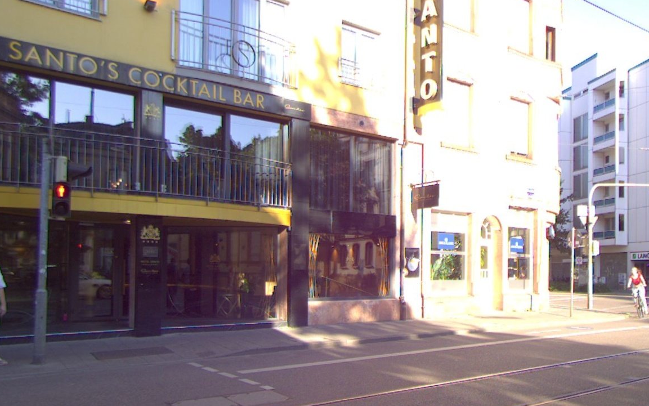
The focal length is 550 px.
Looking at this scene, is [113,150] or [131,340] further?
[113,150]

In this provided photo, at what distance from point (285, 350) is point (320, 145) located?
6.27 m

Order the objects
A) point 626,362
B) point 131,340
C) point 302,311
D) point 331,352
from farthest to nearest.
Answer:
point 302,311 > point 131,340 > point 331,352 > point 626,362

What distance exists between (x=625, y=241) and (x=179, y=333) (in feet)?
144

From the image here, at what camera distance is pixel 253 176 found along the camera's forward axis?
13708mm

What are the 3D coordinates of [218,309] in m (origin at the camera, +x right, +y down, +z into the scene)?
(-2.65, 2.61, 14.24)

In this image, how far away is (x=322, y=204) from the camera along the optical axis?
14.7 m

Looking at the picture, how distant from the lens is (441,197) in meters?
16.6

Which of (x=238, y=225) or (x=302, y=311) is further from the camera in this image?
(x=238, y=225)

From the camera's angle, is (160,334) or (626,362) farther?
(160,334)

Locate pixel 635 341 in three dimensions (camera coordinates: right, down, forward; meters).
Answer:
(6.29, 2.67, 10.45)

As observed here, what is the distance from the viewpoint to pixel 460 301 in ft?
55.3

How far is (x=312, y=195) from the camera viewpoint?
14599mm

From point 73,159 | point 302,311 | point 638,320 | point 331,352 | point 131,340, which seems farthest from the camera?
point 638,320

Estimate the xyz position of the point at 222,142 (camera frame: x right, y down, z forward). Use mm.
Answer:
(-2307, -1308, 13253)

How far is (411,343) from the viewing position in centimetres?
1061

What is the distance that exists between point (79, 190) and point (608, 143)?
155ft

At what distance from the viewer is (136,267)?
38.2 feet

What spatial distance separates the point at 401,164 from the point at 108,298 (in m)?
8.24

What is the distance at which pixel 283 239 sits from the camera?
45.1 feet

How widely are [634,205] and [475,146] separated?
33.9m

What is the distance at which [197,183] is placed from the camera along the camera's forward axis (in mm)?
13088

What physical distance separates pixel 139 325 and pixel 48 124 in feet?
13.2
